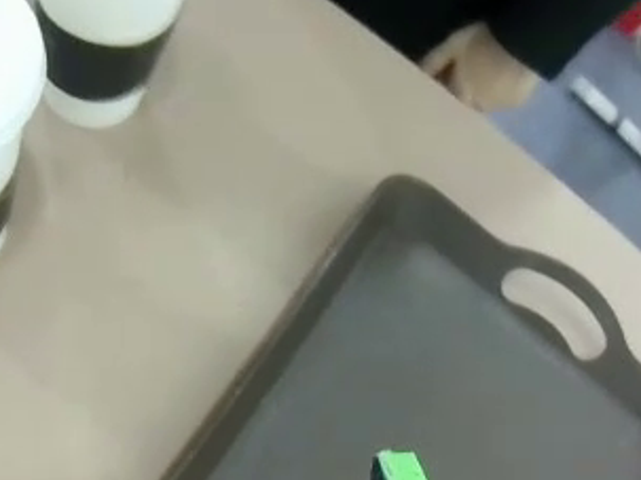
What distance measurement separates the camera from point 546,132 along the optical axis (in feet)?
6.467

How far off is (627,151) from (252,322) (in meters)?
1.919

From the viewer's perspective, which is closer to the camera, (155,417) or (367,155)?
(155,417)

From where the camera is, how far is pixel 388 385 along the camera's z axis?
43.2cm

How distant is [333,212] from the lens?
464mm

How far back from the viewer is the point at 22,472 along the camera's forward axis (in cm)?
34.6

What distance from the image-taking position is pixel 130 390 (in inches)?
15.02

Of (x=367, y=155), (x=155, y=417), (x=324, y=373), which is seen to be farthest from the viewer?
(x=367, y=155)

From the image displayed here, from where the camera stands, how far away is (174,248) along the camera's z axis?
0.419 meters

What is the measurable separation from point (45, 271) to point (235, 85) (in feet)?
0.558

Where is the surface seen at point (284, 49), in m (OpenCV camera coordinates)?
(-0.022, -0.126, 0.498)

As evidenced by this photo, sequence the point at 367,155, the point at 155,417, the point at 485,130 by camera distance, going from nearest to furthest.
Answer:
the point at 155,417 < the point at 367,155 < the point at 485,130

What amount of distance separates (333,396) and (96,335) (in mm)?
133

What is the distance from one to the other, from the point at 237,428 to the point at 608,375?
10.08 inches

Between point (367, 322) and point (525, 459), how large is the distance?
0.133 m

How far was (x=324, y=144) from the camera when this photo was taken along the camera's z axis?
18.90 inches

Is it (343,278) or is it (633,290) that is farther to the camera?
(633,290)

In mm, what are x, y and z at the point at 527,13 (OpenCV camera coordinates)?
(163, -173, 563)

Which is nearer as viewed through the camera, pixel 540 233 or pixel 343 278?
pixel 343 278

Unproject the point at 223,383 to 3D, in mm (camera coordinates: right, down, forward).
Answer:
(-51, 77, 401)

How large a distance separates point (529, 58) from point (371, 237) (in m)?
0.237

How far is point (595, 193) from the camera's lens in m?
1.955

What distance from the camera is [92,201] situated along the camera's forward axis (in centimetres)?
41.2
